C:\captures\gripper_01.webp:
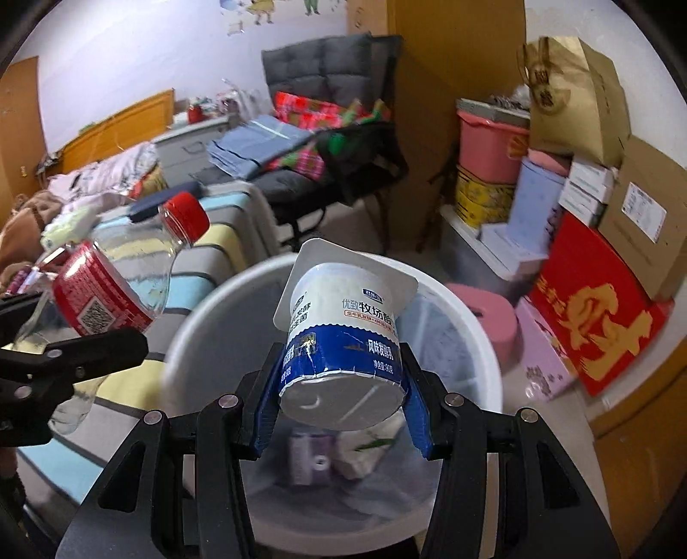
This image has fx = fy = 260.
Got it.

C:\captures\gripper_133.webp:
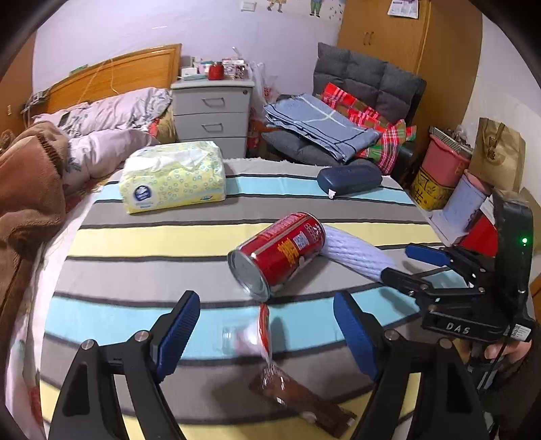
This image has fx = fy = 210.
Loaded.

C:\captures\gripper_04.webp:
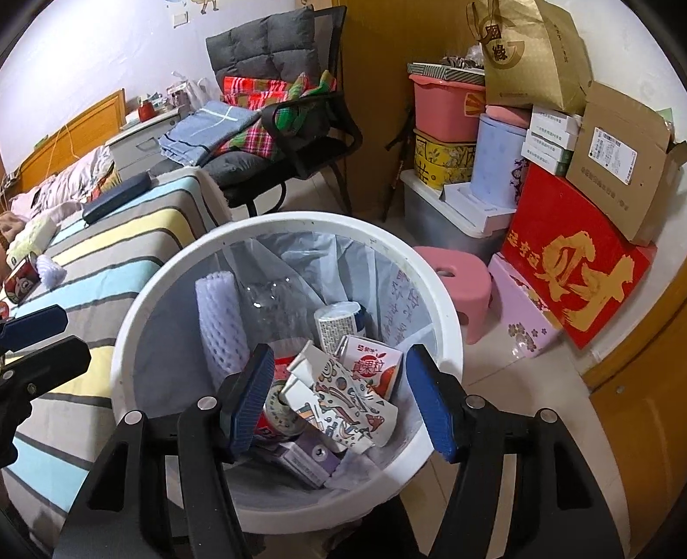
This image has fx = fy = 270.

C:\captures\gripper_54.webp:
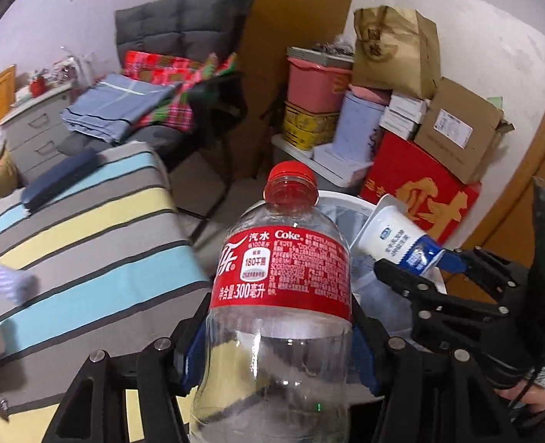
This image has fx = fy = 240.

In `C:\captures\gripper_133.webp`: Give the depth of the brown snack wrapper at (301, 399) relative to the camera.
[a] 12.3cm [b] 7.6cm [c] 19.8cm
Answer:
[a]
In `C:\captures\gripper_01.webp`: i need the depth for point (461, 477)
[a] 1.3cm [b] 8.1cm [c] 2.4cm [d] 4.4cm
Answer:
[d]
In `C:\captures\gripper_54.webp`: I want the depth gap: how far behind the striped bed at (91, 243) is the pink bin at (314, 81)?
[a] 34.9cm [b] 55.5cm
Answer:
[b]
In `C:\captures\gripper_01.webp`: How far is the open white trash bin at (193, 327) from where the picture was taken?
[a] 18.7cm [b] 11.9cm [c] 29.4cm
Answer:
[a]
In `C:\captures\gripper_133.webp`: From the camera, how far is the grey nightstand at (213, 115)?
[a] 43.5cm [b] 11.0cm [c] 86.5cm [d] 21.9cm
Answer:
[c]
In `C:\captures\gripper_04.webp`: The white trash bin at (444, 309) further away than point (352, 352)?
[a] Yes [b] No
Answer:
[b]
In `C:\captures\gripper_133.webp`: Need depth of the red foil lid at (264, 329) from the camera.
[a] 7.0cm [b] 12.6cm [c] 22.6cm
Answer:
[b]
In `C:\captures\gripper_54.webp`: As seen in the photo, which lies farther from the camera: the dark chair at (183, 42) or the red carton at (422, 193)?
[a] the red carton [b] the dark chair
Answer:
[a]
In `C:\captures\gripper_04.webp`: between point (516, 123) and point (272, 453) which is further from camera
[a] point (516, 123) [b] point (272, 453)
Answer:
[a]
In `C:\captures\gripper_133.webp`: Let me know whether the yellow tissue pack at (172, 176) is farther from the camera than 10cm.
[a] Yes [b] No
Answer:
[a]
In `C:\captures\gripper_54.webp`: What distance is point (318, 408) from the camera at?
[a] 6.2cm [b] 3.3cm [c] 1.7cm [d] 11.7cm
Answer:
[a]
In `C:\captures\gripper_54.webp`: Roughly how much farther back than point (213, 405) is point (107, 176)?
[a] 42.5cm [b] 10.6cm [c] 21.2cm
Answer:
[c]
